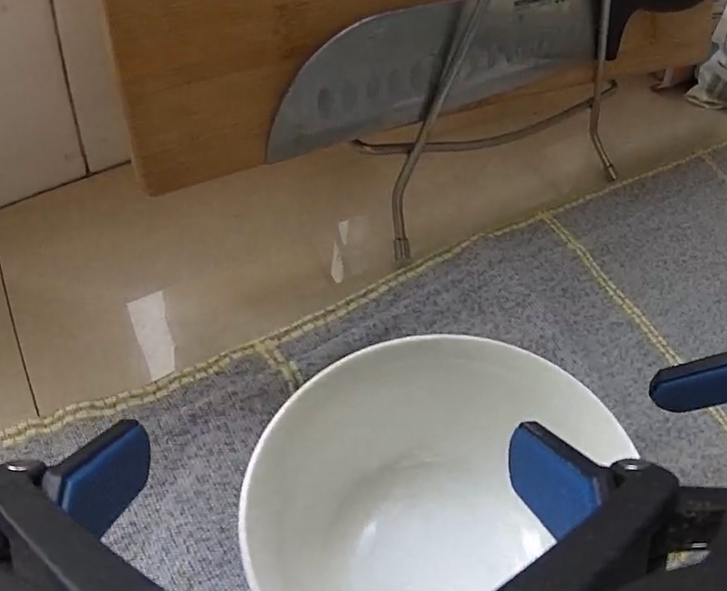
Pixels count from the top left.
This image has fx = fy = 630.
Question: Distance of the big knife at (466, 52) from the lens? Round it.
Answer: Close to 0.23 meters.

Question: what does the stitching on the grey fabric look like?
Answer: it's yellowish stitching that runs in lines along the edge and across the fabric.

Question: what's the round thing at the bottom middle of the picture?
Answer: a white bowl

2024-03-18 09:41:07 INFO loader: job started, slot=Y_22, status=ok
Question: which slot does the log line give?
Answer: Y_22

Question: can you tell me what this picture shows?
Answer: a white bowl sits on a grey cloth between blue-tipped gripper fingers, with a wooden board and a large knife in a metal rack behind it.

